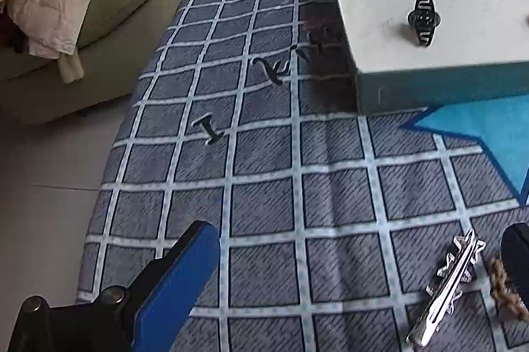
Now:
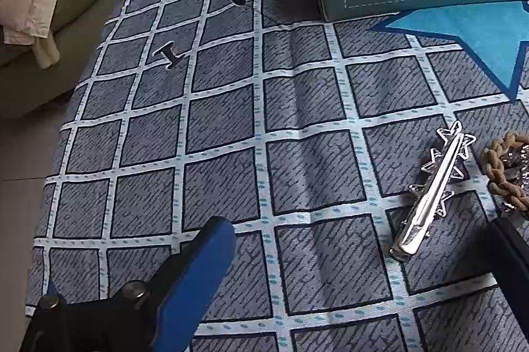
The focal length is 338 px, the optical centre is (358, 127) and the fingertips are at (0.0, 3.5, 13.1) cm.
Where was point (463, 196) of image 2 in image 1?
[470, 295]
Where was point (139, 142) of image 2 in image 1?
[183, 217]
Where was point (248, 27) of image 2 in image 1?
[286, 112]
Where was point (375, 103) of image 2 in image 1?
[401, 207]
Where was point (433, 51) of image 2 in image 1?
[456, 154]
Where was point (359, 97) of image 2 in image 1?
[388, 200]
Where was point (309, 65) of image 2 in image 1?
[344, 164]
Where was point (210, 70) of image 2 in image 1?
[250, 155]
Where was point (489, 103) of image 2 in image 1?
[501, 209]
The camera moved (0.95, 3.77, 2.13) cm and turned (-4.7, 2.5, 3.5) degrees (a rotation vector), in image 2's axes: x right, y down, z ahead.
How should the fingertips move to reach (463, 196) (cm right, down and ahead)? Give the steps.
Match in image 1: (470, 295)
Lens distortion: too large to triangulate
Depth ~ 12.8 cm
Right of the camera ~ 4.2 cm
Down from the camera ~ 2.8 cm
From the fingertips = (right, down, depth) - fingertips = (4.2, 2.8, 12.8) - (0.0, 3.5, 13.1) = (4.2, -0.7, -0.3) cm
Between the fingers? maybe
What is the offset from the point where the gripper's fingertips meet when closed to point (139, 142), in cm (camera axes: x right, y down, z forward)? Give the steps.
Match in image 1: (183, 217)
Lens distortion: too large to triangulate
Depth ~ 15.3 cm
Right of the camera ~ -11.7 cm
Down from the camera ~ 0.8 cm
From the fingertips = (right, down, depth) - fingertips = (-11.7, 0.8, 15.3) - (0.0, 3.5, 13.1) = (-11.7, -2.7, 2.2) cm
Between the fingers? no
